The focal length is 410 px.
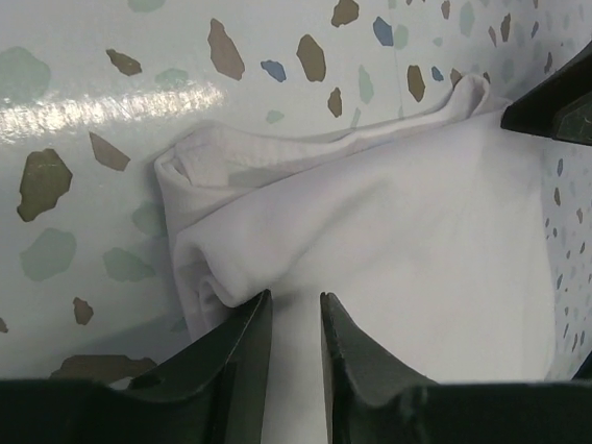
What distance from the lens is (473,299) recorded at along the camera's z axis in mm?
229

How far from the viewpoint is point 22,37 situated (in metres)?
0.11

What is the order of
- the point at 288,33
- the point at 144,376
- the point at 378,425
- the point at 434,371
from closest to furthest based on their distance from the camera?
the point at 378,425 < the point at 144,376 < the point at 288,33 < the point at 434,371

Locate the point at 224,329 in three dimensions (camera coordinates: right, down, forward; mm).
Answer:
(-18, 27, 103)

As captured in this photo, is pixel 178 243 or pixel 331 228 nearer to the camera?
pixel 178 243

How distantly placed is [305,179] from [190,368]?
9.7cm

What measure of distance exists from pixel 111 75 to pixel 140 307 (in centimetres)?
7.3

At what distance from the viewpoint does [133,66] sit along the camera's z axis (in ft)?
0.42

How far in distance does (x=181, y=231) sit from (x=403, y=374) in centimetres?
8.6

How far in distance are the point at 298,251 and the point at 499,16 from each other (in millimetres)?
227

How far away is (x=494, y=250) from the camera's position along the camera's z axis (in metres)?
0.24

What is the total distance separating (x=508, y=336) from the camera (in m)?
0.25

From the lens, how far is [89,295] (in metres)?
0.12

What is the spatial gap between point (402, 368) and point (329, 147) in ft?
0.38

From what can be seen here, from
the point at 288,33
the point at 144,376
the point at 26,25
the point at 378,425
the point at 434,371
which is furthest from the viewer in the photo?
the point at 434,371

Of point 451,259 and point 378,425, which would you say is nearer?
point 378,425

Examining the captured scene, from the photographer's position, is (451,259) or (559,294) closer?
(451,259)

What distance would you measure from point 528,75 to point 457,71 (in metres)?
0.10

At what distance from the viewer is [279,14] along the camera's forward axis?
0.16 metres

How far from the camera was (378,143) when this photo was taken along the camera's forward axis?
0.646 feet

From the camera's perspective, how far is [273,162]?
15.9 cm

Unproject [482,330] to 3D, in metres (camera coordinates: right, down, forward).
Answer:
(0.112, 0.065, 0.235)

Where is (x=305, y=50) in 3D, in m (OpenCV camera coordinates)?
(0.004, -0.071, 0.169)
